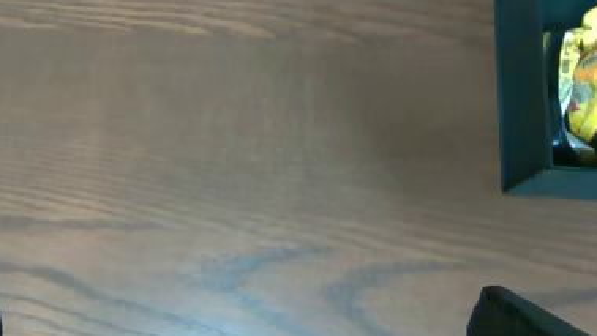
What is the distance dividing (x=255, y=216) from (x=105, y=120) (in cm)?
16.5

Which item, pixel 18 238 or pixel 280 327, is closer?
pixel 280 327

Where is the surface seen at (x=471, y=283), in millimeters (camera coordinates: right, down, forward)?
(124, 83, 402)

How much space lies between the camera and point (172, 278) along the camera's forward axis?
41.3 centimetres

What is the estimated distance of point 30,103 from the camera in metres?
0.459

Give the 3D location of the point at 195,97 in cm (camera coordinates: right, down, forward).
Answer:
(-9.3, -6.4, 45.0)

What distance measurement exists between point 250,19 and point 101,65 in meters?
0.148

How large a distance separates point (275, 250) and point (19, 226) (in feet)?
0.748

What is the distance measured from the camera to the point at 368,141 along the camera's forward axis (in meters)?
0.431

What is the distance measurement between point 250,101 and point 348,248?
14.8 cm

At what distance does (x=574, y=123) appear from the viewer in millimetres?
406

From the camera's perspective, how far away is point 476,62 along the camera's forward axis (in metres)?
0.442

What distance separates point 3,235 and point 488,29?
457 millimetres

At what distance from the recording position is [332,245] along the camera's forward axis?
41.3cm

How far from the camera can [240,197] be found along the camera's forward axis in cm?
42.6

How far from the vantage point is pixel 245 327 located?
15.82 inches

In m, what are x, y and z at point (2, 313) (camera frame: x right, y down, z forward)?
(-0.251, 0.124, 0.414)

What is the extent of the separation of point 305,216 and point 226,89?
0.434ft

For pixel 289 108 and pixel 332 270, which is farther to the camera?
pixel 289 108

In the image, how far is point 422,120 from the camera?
433mm
